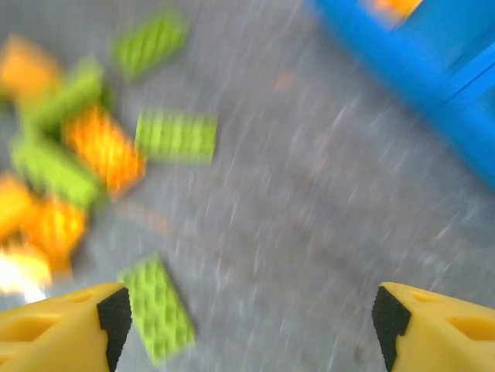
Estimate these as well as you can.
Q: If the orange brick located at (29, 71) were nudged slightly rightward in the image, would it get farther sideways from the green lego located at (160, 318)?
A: No.
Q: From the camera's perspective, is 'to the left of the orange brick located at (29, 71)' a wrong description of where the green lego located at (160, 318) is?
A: Yes.
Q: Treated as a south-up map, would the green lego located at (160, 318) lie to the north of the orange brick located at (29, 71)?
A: Yes.
